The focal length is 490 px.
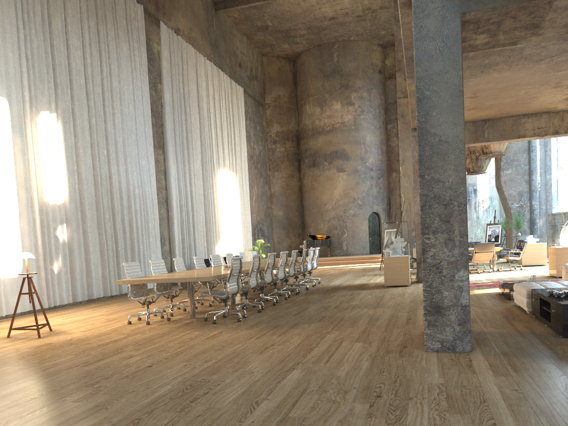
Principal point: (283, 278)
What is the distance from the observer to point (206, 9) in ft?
65.1

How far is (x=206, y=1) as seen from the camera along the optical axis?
1987 centimetres

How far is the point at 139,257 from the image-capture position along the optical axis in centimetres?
1429

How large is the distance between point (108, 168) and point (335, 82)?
16370mm

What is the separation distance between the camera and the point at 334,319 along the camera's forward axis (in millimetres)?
7338

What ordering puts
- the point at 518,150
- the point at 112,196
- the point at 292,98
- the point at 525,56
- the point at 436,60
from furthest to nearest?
the point at 292,98
the point at 518,150
the point at 112,196
the point at 525,56
the point at 436,60

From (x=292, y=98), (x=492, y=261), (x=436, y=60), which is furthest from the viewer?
(x=292, y=98)

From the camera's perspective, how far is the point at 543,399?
3.38 metres

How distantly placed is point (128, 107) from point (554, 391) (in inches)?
534

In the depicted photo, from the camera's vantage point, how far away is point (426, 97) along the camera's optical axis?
4769 millimetres

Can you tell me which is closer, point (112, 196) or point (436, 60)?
point (436, 60)

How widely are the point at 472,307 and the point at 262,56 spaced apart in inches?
919

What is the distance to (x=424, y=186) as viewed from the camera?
484 centimetres

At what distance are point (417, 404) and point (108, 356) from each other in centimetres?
371

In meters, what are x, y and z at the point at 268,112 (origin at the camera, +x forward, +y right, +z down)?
(27.11, -0.85, -9.24)

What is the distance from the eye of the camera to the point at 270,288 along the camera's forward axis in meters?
13.3

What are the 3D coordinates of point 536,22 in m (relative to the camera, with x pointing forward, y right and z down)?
(4.92, 2.55, -2.59)

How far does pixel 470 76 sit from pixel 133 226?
9.52m

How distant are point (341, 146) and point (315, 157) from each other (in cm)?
155

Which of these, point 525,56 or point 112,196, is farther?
point 112,196

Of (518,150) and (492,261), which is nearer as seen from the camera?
(492,261)

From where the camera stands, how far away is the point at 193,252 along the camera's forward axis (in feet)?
57.9

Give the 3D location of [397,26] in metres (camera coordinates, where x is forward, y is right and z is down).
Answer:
(18.62, 4.35, -9.63)
